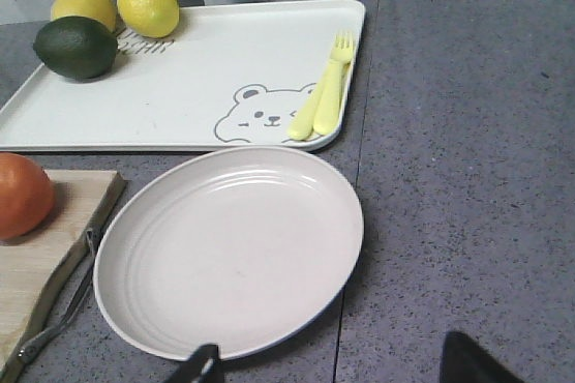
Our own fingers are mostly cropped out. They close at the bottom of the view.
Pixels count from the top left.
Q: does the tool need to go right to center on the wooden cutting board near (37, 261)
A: no
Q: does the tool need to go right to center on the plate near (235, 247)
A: no
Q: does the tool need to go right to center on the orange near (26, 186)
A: no
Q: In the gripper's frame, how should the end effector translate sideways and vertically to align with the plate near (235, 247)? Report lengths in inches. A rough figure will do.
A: left 3 in, down 3 in
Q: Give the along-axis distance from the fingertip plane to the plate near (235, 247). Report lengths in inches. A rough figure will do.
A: roughly 11 in
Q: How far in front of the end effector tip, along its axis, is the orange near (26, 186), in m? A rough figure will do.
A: roughly 0.29 m
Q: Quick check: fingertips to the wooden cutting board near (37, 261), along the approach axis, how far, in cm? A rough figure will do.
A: roughly 27 cm
